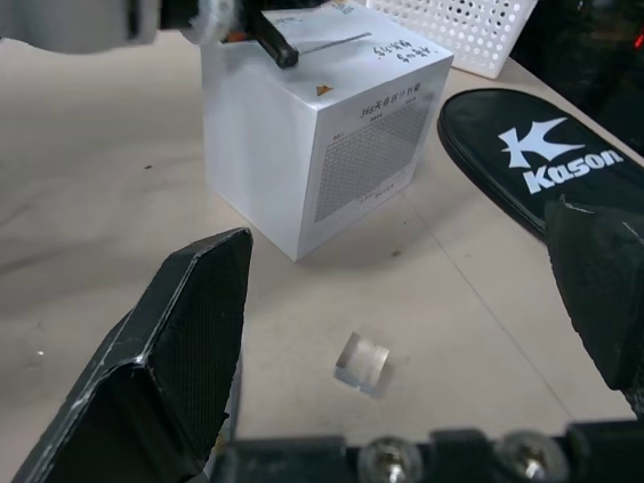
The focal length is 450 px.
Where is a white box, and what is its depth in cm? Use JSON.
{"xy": [324, 145], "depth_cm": 29.4}
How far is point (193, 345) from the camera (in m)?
0.07
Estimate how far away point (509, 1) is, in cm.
56.4
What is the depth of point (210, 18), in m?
0.24
